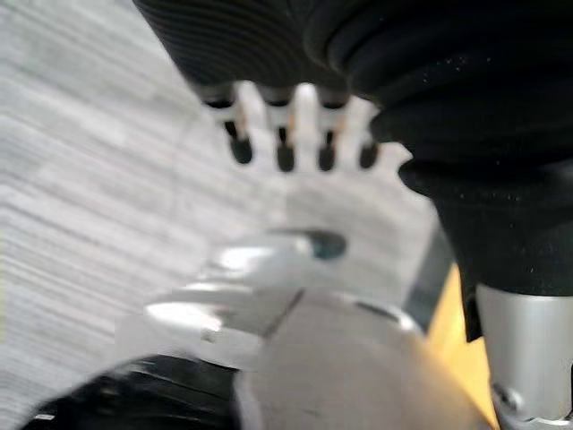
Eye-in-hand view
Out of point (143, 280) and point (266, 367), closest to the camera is point (266, 367).
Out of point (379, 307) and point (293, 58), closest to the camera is point (293, 58).
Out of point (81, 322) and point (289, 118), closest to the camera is point (289, 118).
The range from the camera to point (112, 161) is 51cm.
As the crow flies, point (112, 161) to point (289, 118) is 49cm.
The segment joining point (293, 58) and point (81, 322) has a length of 62cm.
